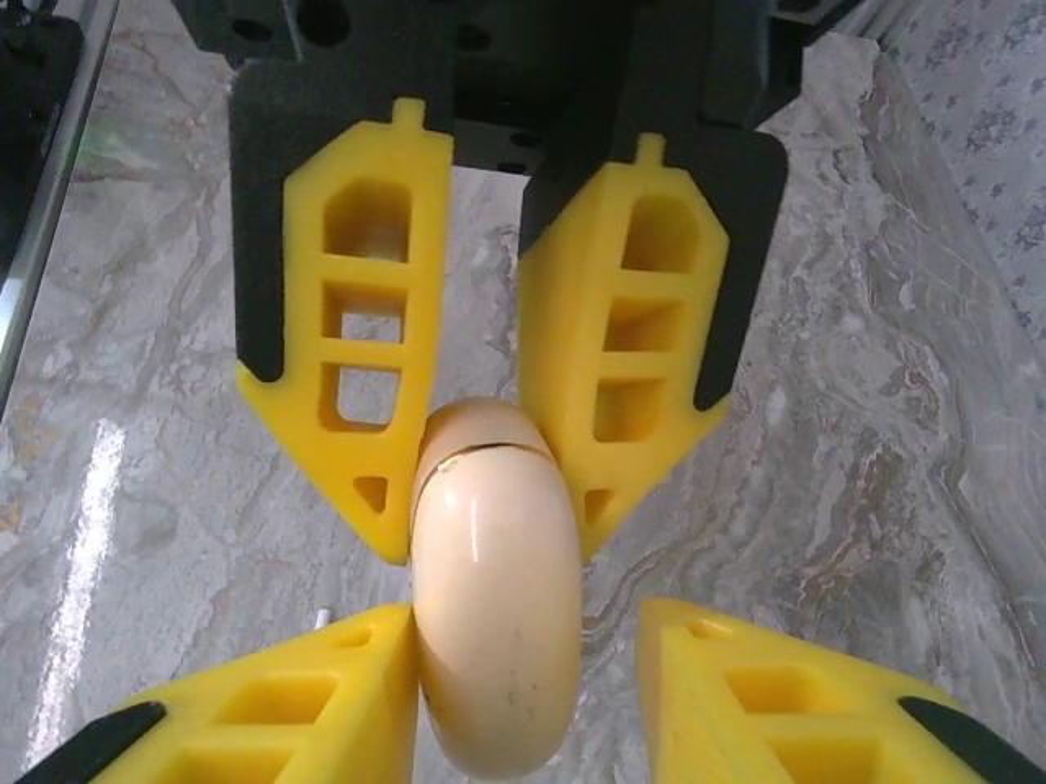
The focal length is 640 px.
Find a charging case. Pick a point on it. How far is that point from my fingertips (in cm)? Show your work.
Where the fingertips would meet: at (532, 633), depth ≈ 9.4 cm
Charging case: at (491, 554), depth ≈ 7.6 cm
Ahead = object depth − fingertip depth = 7.6 − 9.4 = -1.8 cm
Right of the fingertips ≈ -0.5 cm
Down from the fingertips ≈ -1.6 cm
Distance = √(ahead² + right² + down²) = √((-1.8)² + (-0.5)² + (-1.6)²) = 2.5 cm
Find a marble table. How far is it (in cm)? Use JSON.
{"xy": [85, 507], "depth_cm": 30.9}
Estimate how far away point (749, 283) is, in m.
0.09
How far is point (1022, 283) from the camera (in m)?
0.55
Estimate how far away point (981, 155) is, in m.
0.59
